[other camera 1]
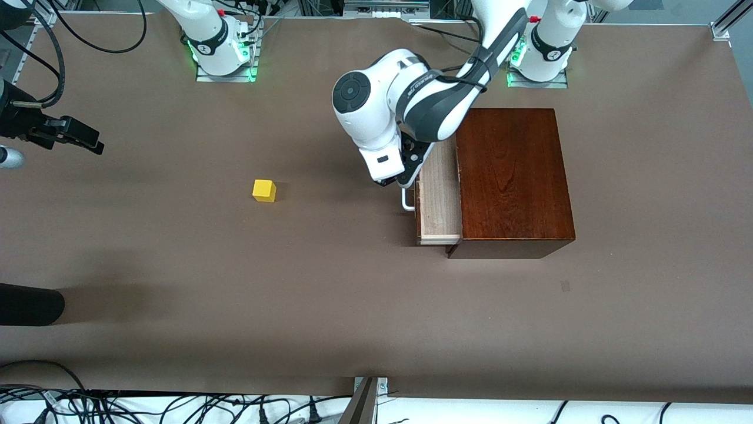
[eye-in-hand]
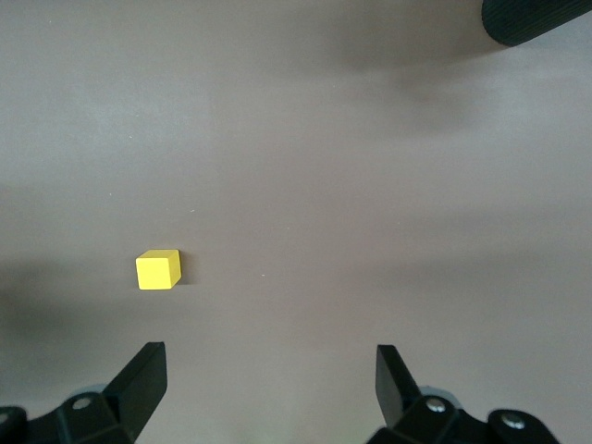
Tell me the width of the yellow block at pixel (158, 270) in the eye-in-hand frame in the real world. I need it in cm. Looks like 6.6 cm.
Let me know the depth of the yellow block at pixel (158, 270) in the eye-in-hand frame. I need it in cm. It's 52.8 cm away.
